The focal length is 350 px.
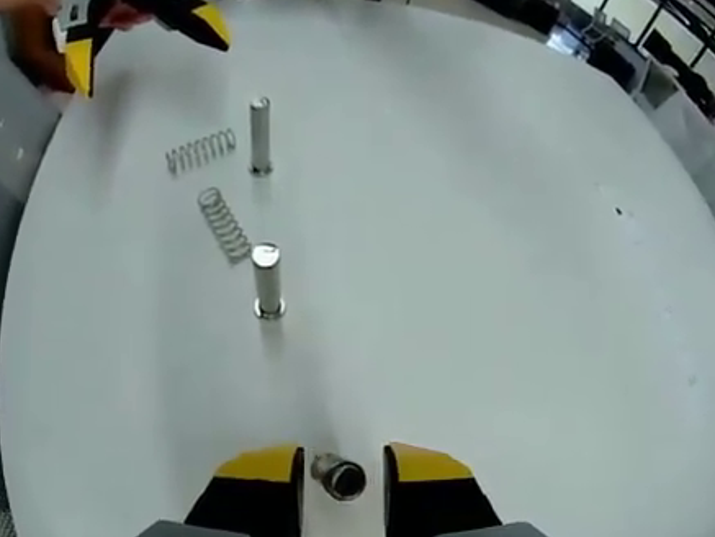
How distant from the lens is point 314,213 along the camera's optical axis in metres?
0.225

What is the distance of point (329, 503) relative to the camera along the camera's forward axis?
0.142 meters

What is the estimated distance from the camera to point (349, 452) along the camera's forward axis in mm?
158

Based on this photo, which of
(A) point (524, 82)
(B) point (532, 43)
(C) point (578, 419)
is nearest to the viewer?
(C) point (578, 419)

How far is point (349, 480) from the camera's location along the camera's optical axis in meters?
0.105

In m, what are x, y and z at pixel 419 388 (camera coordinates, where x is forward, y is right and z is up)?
(0.182, 0.035, -0.066)

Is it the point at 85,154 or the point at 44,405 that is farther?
the point at 85,154

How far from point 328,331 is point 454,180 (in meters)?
0.166

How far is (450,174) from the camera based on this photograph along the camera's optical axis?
27.4cm

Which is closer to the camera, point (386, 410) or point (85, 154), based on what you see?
point (386, 410)

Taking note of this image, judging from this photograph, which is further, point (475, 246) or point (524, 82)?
point (524, 82)

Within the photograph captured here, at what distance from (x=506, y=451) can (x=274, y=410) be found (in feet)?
0.452

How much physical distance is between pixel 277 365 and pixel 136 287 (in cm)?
9.8

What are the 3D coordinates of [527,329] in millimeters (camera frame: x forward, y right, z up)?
(216, 118, -40)

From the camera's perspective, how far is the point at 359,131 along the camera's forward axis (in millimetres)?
278

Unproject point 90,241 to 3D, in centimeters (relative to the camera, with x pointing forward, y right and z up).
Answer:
(18.2, -17.7, 2.2)

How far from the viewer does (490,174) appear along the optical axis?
0.288 m

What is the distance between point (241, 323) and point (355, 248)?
85 mm

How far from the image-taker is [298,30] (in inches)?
14.69

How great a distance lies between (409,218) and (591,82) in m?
0.763

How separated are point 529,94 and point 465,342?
1.364ft

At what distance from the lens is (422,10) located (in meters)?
0.516

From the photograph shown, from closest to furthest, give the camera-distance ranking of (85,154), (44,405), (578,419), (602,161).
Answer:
1. (44,405)
2. (578,419)
3. (85,154)
4. (602,161)
